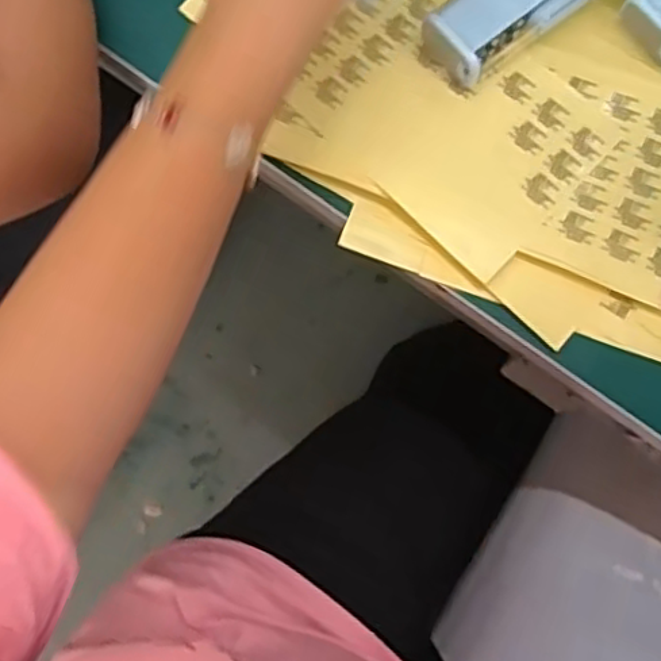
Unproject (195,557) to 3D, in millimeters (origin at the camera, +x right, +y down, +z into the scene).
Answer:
(-85, 139, 532)

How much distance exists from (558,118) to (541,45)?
41 millimetres

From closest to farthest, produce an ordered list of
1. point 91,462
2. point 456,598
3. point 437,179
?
point 91,462, point 437,179, point 456,598

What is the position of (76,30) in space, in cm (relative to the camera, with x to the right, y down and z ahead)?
(-12.5, -14.7, 36.9)

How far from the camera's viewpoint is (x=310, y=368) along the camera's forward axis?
1117 millimetres

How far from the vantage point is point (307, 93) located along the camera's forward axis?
386 millimetres

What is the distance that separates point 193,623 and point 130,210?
283 mm

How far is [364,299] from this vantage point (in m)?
1.129

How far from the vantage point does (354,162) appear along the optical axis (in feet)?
1.262

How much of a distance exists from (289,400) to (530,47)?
30.40 inches

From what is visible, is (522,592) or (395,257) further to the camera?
(522,592)

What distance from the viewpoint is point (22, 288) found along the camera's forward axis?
0.322 m

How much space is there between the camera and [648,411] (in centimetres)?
36.4

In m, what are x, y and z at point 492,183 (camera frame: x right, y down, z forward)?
(0.079, -0.072, 0.381)

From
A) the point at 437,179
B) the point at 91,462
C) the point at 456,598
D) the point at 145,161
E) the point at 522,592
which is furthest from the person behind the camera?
the point at 456,598

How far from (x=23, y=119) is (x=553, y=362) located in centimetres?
27.0

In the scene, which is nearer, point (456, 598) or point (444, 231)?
point (444, 231)

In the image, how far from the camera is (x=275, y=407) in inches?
43.30

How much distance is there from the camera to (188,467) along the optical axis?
3.603ft

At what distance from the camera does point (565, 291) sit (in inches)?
14.91

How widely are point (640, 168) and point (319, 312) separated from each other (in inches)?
29.65

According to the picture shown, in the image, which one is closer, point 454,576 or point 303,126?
point 303,126

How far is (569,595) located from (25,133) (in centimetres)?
39.1
